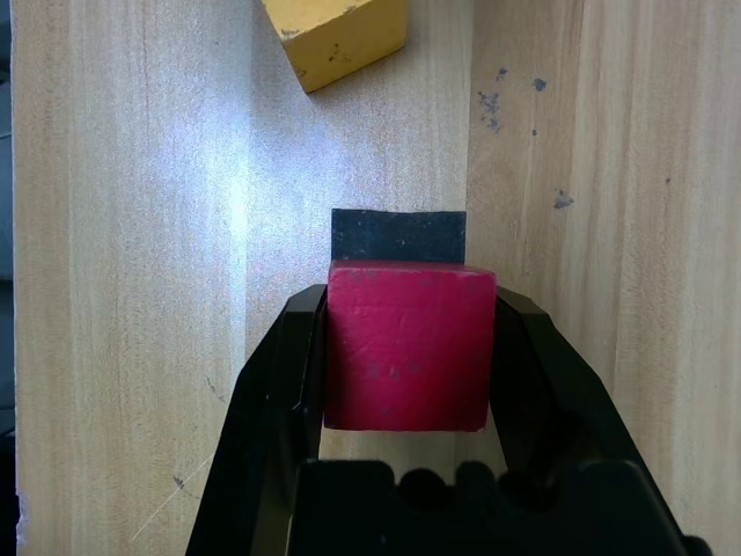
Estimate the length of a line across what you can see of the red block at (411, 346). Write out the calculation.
Physical size ≈ 4.2 cm
Opposite edges: (327, 344), (491, 348)
Size in the image = √((491 - 327)² + (348 - 344)²) = 164 px
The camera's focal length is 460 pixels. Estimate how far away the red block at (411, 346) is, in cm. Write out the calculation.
Depth = focal length · physical size / size in the image = 460 · 4.2 / 164 = 11.8 cm
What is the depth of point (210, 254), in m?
0.18
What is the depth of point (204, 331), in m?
0.18
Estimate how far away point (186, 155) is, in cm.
17.7
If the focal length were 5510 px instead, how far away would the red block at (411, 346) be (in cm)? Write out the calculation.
Depth = focal length · physical size / size in the image = 5510 · 4.2 / 164 = 141.1 cm
